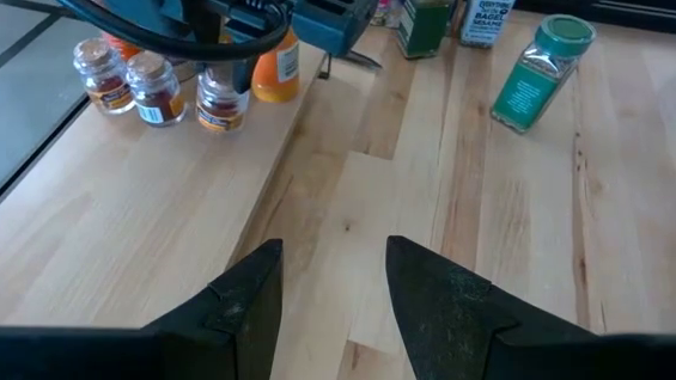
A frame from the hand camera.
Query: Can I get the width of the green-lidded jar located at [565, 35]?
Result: 1.8 in
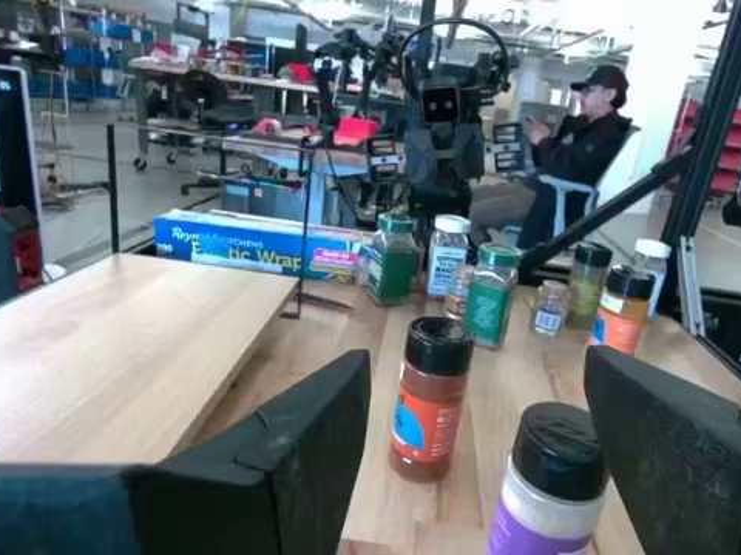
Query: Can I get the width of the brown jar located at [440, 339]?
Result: 1.6 in
